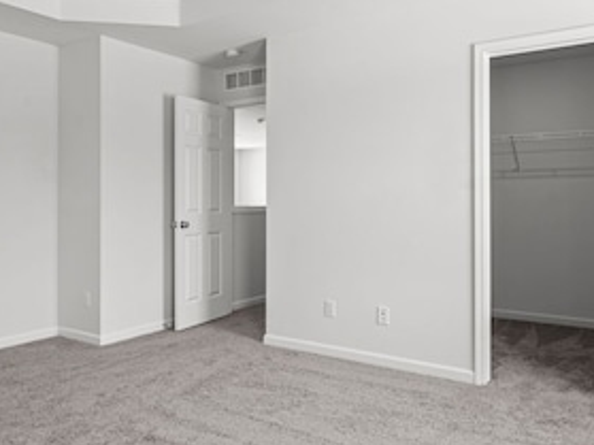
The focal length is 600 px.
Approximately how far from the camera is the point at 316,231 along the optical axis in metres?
4.38

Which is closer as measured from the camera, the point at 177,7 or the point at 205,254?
the point at 177,7

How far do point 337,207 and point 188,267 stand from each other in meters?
1.64

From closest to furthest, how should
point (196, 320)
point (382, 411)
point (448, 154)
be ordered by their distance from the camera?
point (382, 411) → point (448, 154) → point (196, 320)

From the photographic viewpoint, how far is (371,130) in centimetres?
411

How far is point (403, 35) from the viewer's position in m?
3.96

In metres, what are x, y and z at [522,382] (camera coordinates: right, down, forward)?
(1.37, 0.97, 3.83)

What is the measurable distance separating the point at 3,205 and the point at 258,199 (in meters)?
6.31

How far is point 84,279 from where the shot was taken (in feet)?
15.4

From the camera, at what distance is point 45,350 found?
4392 millimetres

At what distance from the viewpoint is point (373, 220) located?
4132mm

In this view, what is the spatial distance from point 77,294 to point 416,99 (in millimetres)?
2996

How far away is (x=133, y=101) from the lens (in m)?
4.83

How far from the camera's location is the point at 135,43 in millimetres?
4784

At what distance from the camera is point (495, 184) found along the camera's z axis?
19.9 ft

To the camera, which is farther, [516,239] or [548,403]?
[516,239]

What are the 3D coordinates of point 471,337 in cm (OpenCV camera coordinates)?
(106, 70, 380)

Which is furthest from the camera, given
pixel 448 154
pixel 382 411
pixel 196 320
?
pixel 196 320

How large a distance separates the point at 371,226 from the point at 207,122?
2.07 metres

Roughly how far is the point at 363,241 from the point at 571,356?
1722mm

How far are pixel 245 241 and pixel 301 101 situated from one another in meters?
2.32

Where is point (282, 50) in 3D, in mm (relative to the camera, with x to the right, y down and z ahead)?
(-122, -1287, 4458)

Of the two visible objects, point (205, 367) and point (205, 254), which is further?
point (205, 254)
